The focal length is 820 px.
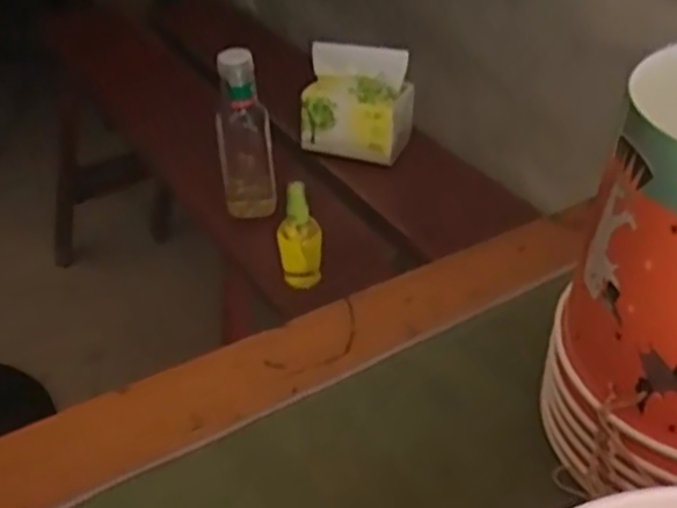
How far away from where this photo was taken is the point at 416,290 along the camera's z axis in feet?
1.828

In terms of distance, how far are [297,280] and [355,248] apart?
1.145 ft

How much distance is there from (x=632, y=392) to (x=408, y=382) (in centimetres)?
14.3

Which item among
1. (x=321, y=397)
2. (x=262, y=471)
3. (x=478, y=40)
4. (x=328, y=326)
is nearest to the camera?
(x=262, y=471)

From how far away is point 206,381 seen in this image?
0.491 meters

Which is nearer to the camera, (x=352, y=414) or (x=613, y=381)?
(x=613, y=381)

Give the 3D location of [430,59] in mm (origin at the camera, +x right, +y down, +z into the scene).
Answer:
(161, -340, 1444)

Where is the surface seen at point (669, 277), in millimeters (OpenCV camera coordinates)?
(131, 9, 333)

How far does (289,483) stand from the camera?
1.383ft

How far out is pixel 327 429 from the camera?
44.8cm

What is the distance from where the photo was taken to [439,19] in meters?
1.397

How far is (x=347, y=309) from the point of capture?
1.773 ft

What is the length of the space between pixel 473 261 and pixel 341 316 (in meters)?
0.111

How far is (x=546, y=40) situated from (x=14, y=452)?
1050 millimetres

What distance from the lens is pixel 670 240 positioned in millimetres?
328

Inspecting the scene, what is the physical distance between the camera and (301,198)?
83.3 cm

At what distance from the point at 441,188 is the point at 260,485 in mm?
863

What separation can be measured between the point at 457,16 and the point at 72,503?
1116 millimetres

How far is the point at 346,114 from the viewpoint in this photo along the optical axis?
107.8 centimetres

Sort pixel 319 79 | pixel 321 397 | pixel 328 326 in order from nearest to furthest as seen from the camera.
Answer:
1. pixel 321 397
2. pixel 328 326
3. pixel 319 79

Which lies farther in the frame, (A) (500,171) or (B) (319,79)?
(A) (500,171)

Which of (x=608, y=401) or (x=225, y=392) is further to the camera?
(x=225, y=392)

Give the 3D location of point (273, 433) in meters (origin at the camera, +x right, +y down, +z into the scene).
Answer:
(-0.036, 0.097, 0.445)
